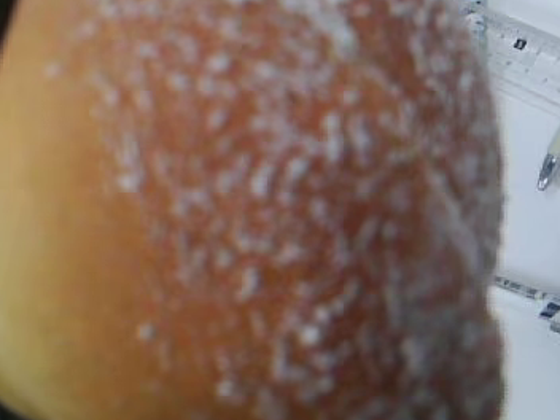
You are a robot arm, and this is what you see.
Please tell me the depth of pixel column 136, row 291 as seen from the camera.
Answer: Estimated at 57 mm.
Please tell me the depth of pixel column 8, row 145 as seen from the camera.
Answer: Estimated at 57 mm.
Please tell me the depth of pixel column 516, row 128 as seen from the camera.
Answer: Estimated at 381 mm.
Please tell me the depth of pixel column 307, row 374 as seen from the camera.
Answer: Estimated at 59 mm.
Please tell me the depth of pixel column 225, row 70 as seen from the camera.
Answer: Estimated at 56 mm.
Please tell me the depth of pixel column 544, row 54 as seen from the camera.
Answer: Estimated at 375 mm.
